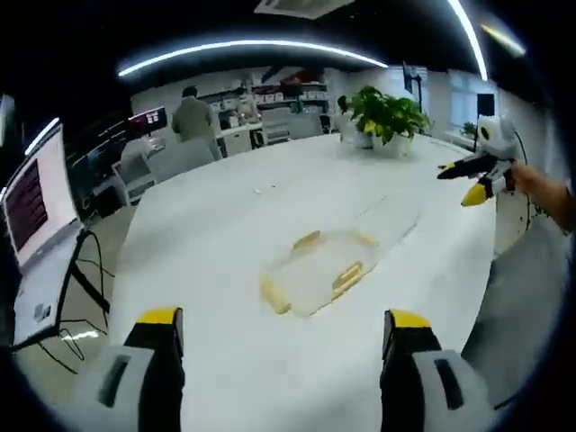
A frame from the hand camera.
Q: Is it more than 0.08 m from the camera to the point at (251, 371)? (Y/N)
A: Y.
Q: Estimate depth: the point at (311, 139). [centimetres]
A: Depth: 113.8 cm.
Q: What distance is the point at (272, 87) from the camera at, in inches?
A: Roughly 184.1 in from the viewpoint.
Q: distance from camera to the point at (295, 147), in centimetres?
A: Its depth is about 100.6 cm.
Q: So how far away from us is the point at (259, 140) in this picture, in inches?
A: 114.3 in or so.
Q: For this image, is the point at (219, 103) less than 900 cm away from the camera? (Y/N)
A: Y.
